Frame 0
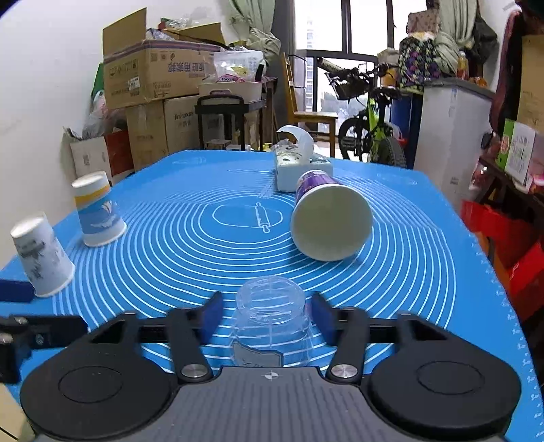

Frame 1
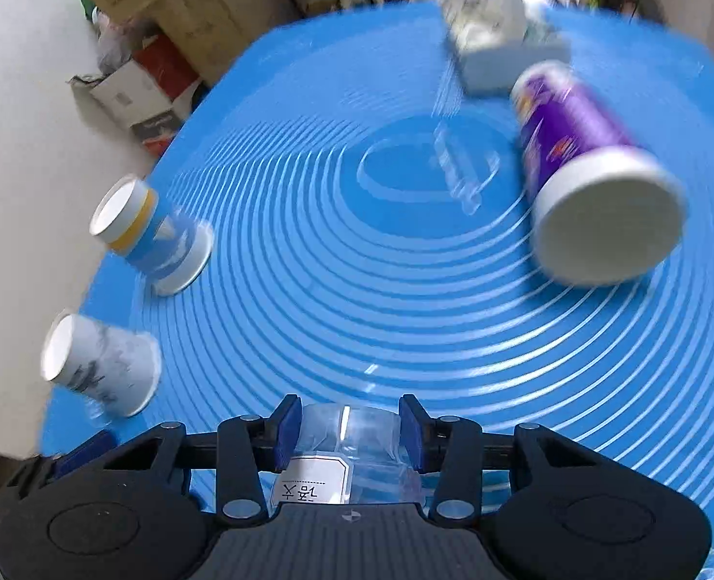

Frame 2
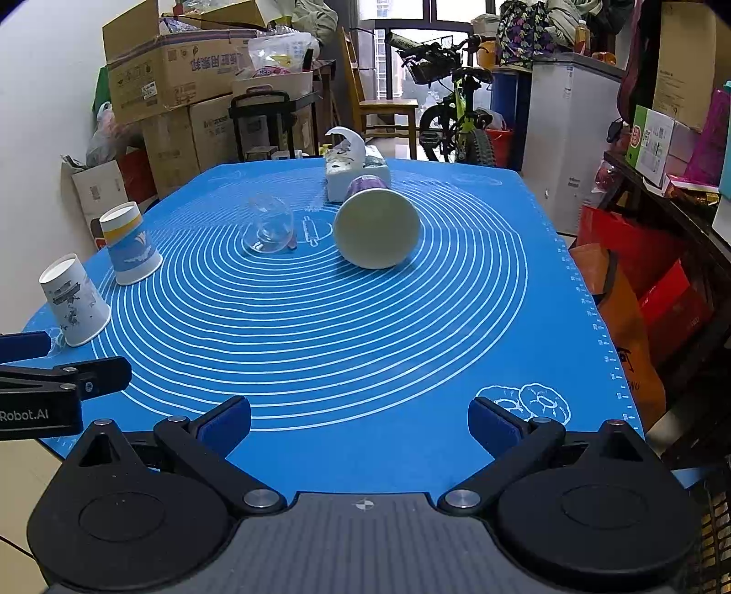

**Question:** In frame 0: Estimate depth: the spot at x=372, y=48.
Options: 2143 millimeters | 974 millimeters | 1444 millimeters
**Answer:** 2143 millimeters

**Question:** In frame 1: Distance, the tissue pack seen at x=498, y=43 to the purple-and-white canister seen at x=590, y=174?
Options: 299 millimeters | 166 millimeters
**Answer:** 166 millimeters

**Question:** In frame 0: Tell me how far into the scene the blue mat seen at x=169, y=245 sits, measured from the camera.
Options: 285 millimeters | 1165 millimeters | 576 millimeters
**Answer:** 285 millimeters

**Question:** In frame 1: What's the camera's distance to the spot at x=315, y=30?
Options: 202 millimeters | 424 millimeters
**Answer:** 424 millimeters

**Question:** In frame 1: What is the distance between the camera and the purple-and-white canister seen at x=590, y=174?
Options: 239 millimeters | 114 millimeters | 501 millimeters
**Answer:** 114 millimeters

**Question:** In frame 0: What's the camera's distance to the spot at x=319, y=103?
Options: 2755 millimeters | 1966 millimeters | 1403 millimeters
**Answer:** 2755 millimeters

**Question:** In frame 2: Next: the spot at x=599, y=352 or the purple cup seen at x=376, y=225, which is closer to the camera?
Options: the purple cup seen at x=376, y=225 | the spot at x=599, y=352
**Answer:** the spot at x=599, y=352

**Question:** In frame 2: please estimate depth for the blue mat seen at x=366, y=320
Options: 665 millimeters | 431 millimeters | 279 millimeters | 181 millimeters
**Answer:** 279 millimeters

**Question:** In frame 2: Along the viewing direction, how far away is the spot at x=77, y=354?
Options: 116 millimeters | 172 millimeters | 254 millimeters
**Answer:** 254 millimeters

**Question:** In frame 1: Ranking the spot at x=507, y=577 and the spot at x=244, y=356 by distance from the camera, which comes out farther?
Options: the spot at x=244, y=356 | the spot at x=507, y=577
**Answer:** the spot at x=244, y=356

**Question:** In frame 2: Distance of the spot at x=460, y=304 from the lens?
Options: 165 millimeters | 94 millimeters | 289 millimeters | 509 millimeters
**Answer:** 289 millimeters

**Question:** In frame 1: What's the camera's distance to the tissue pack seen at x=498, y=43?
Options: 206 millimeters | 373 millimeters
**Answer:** 206 millimeters

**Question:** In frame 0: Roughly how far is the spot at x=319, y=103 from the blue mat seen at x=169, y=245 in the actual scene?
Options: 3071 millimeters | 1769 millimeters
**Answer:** 3071 millimeters

